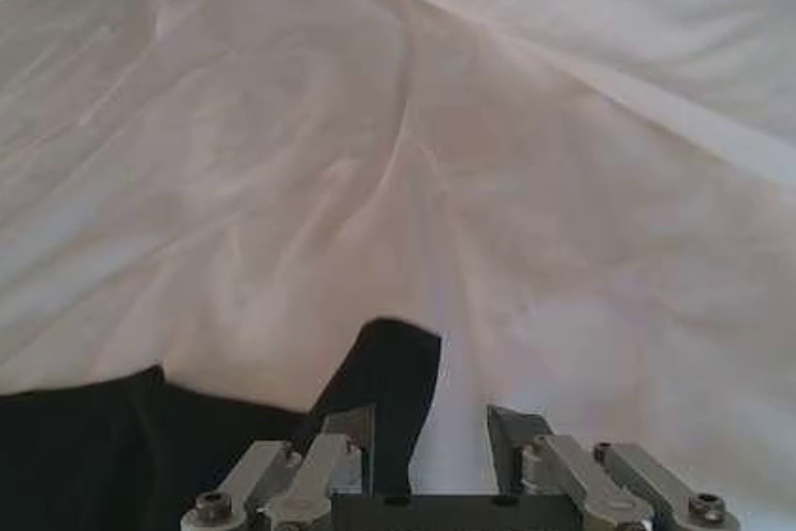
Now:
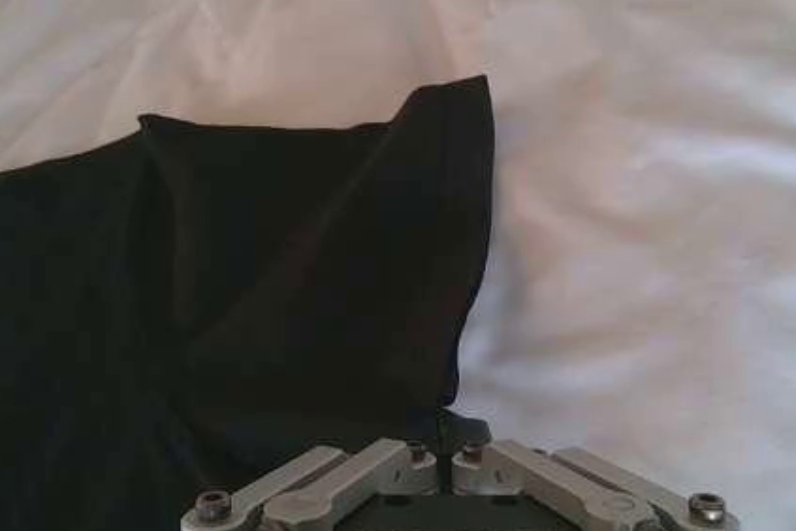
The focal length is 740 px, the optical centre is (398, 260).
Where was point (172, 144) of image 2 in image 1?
[161, 411]
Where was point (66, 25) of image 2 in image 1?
[95, 230]
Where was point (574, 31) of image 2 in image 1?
[614, 343]
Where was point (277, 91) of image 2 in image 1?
[286, 358]
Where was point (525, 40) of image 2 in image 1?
[559, 346]
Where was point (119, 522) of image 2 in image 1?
out of view
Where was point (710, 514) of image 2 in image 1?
on the gripper
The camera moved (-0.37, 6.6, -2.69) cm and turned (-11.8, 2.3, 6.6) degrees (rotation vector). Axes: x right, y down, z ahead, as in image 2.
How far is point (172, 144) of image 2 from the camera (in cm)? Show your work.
Match in image 1: (161, 411)
Lens distortion: small
Without the rotation = (161, 411) rotated by (11.8, -2.3, -6.6) degrees = (144, 285)
Parallax in y = 285 - 144 = 141 px
Pixels from centre = 285 - 260 = 25 px
Depth = (focal length * move down - pixels from centre * move ahead) / parallax = (740 * 6.6 - 25 * (-2.69)) / 141 = (4884 - (-67.25)) / 141 = 4951.25 / 141 = 35.1 cm
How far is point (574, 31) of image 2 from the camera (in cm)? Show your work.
Match in image 1: (614, 343)
Lens distortion: small
Without the rotation = (614, 343) rotated by (11.8, -2.3, -6.6) degrees = (582, 167)
Parallax in y = 167 - 31 = 136 px
Pixels from centre = 167 - 260 = -93 px
Depth = (focal length * move down - pixels from centre * move ahead) / parallax = (740 * 6.6 - (-93) * (-2.69)) / 136 = (4884 - 250.17) / 136 = 4633.83 / 136 = 34.1 cm
